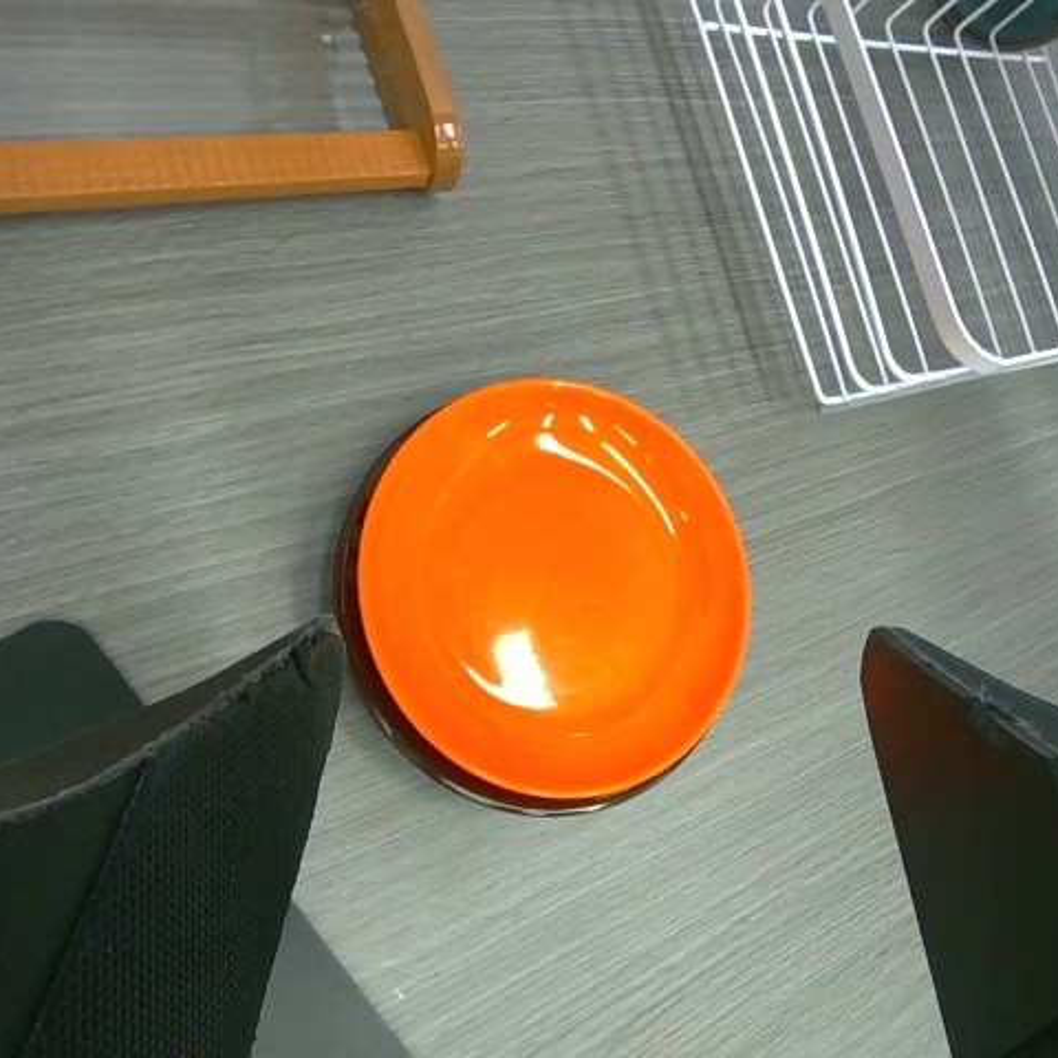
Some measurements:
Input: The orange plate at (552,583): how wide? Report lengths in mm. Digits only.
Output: 156
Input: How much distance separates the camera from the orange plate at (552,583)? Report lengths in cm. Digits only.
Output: 32.2
